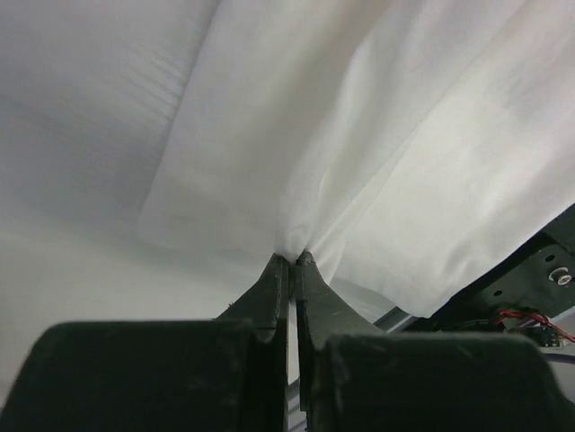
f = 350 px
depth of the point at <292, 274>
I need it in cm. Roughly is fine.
12 centimetres
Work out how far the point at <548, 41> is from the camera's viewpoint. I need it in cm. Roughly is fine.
15 centimetres
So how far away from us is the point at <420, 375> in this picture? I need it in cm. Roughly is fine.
3 centimetres
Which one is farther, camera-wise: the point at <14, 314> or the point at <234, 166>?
the point at <14, 314>
